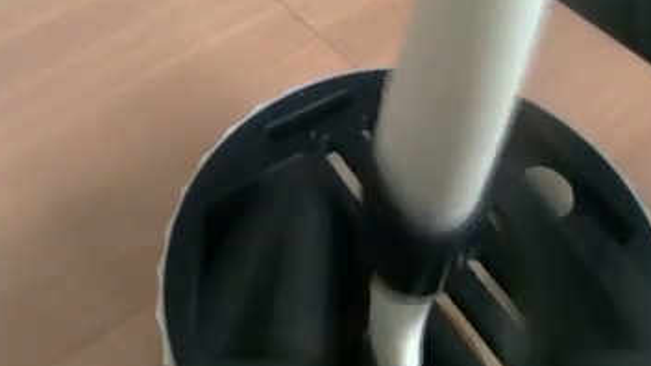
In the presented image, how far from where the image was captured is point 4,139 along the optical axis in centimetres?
42.8

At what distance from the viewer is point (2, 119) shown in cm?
43.7

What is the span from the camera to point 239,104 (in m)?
0.451

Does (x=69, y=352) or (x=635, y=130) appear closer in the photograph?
(x=69, y=352)

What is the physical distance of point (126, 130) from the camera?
1.421ft

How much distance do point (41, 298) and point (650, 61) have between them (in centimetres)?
48.5

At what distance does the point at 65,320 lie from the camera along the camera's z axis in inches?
14.00

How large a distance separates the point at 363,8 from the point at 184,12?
0.486ft

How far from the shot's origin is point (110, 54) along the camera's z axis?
0.472m

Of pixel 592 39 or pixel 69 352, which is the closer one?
pixel 69 352

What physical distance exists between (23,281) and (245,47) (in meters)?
0.234

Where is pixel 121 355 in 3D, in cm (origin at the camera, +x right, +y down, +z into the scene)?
(-11.5, 9.8, 34.5)

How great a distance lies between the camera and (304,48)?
48.7 cm

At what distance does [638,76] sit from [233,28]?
332mm

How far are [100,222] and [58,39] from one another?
0.175 m

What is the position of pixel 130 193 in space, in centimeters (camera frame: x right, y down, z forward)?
(-12.8, 0.7, 40.4)

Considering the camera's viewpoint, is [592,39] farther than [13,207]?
Yes

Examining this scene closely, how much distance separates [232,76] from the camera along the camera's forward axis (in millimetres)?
466

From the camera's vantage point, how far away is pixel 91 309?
36.0cm

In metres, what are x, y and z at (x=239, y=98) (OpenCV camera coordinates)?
(-0.063, -0.062, 0.453)

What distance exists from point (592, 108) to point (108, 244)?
1.193 feet
